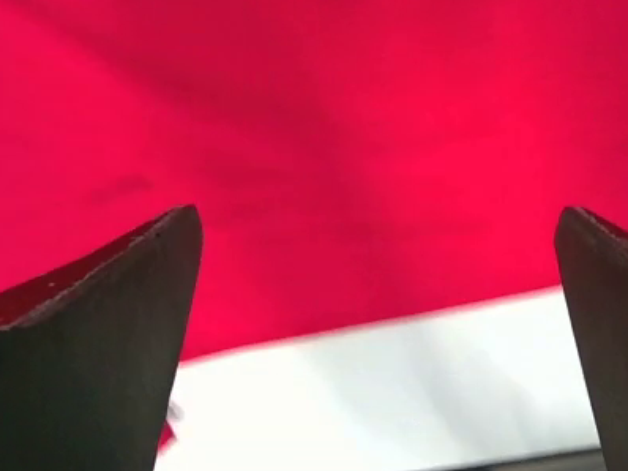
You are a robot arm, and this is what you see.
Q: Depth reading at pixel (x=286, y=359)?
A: Seen from the camera, pixel (x=286, y=359) lies at a depth of 37.5 centimeters.
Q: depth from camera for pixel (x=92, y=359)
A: The depth at pixel (x=92, y=359) is 9.5 centimeters.
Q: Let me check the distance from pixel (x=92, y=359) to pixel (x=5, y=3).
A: Taking depth into account, pixel (x=92, y=359) and pixel (x=5, y=3) are 26.3 centimeters apart.
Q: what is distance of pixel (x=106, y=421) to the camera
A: The distance from the camera to pixel (x=106, y=421) is 10.1 centimeters.
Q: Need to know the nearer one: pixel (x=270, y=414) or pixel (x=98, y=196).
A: Comparing how far pixel (x=270, y=414) and pixel (x=98, y=196) are from the camera, the nearer is pixel (x=98, y=196).
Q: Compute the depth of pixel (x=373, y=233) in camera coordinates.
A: Pixel (x=373, y=233) is at a depth of 31.7 centimeters.
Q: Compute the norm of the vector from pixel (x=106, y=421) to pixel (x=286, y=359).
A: Pixel (x=106, y=421) and pixel (x=286, y=359) are 27.8 centimeters apart.
